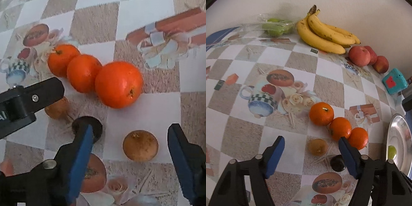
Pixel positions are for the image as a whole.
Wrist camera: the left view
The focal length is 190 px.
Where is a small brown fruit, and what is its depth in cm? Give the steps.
Position in the image: (140, 144)
Opposite edges: (122, 146), (158, 146)
Apparent size = 158 - 122 = 36 px
True size ≈ 2.7 cm
Depth = focal length * true size / apparent size = 190 * 2.7 / 36 = 14.2 cm
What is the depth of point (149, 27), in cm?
19.9
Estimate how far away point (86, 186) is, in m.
0.15
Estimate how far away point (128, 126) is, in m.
0.16
